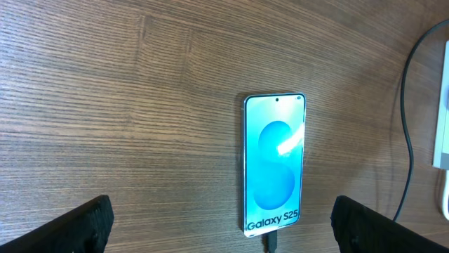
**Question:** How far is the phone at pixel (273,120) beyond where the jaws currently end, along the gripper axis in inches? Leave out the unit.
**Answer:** 5.1

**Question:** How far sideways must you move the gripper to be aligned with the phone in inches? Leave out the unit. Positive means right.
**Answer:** 1.9

